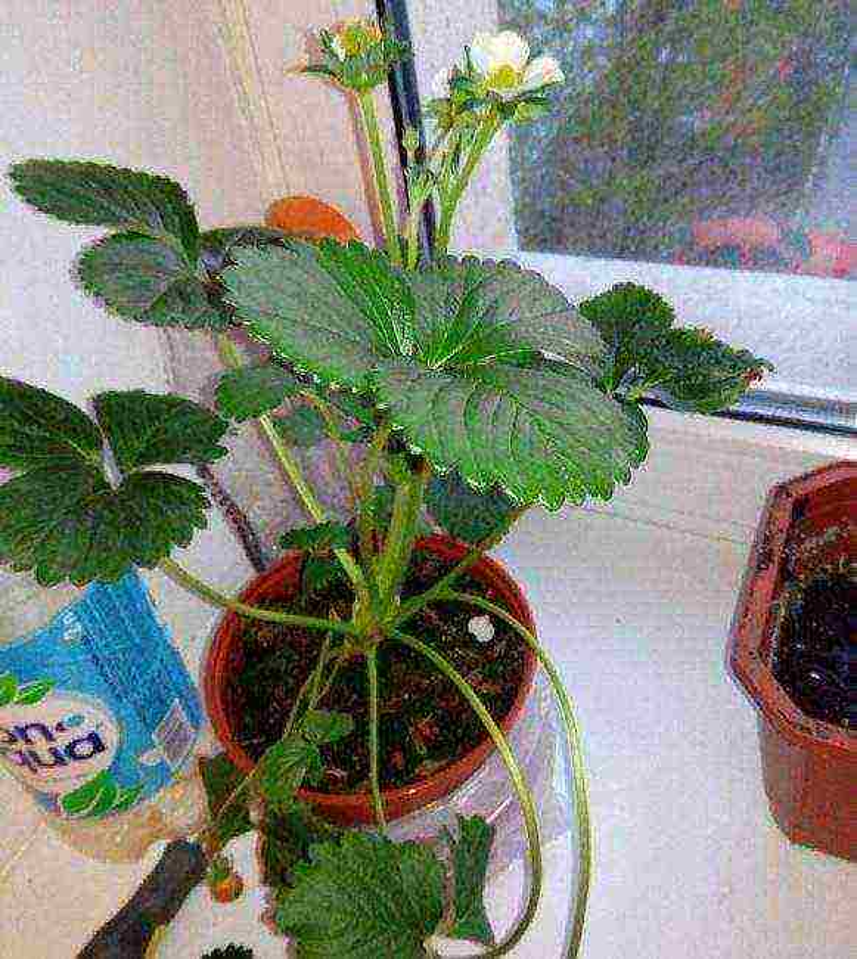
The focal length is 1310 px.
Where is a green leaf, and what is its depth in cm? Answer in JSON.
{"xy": [452, 362], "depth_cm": 37.8}
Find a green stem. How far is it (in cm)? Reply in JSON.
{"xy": [291, 466], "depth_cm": 49.9}
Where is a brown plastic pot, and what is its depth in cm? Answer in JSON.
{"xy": [360, 801], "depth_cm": 46.3}
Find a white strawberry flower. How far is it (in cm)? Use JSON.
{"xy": [511, 65], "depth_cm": 39.5}
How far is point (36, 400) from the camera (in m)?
0.43
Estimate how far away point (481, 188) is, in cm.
57.5
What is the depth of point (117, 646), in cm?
46.9
